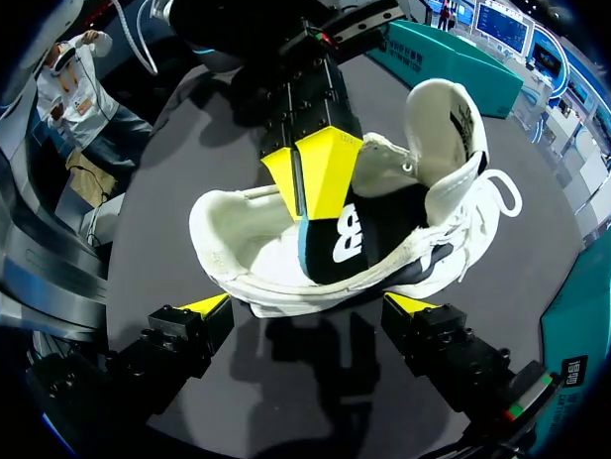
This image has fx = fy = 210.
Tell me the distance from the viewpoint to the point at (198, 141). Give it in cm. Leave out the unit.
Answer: 31.4
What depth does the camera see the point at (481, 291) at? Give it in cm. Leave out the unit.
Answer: 16.6
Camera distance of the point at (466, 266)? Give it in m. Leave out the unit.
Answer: 0.148
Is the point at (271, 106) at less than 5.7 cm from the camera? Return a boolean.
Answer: False
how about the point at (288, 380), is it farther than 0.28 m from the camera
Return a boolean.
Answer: False
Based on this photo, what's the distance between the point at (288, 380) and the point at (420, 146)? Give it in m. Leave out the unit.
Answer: 0.214
